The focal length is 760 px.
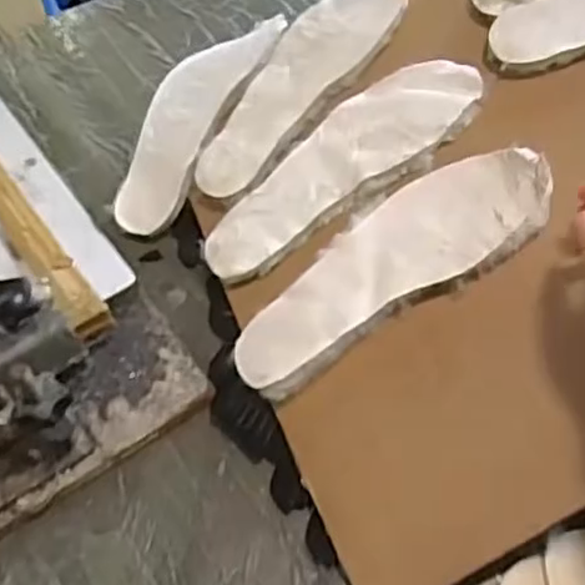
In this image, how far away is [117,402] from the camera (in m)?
0.620

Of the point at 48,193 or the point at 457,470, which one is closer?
the point at 457,470

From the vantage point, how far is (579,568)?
0.491 metres

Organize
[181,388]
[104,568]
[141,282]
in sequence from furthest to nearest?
[141,282], [181,388], [104,568]

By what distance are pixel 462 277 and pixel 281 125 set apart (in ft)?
0.780

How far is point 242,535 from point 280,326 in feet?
0.521

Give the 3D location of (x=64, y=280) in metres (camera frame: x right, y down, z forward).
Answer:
(-0.179, -0.009, 0.635)

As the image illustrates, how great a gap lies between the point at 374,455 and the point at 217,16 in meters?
0.596

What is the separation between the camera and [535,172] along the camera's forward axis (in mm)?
568

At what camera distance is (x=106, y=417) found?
0.613 metres

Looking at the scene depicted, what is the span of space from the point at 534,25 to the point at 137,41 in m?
0.460

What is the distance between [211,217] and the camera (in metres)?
0.694

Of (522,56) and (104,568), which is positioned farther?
(522,56)

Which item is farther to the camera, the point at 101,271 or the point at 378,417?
the point at 101,271

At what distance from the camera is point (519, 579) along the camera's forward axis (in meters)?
0.495

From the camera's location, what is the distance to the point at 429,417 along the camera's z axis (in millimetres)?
554

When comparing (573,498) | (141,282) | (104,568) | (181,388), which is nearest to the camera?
(573,498)

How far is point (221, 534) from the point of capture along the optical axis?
1.833ft

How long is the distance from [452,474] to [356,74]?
37.7cm

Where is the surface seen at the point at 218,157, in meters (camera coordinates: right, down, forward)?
(-0.064, -0.122, 0.709)

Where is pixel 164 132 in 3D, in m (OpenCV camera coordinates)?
(-0.119, -0.151, 0.747)

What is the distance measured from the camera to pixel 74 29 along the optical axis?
3.049 ft

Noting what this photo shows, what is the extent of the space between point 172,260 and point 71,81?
0.278m
